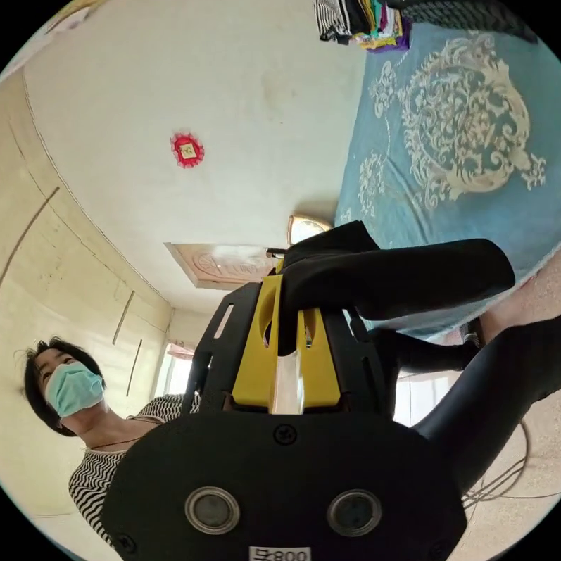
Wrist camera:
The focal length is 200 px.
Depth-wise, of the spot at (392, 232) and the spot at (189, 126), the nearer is the spot at (392, 232).
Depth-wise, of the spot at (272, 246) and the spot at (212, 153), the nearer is the spot at (212, 153).
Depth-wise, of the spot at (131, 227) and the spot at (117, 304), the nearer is the spot at (131, 227).
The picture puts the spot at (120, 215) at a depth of 1.7 m.
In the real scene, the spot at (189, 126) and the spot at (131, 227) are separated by 1.4 m, point to point.
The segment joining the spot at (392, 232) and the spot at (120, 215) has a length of 2.5 m.
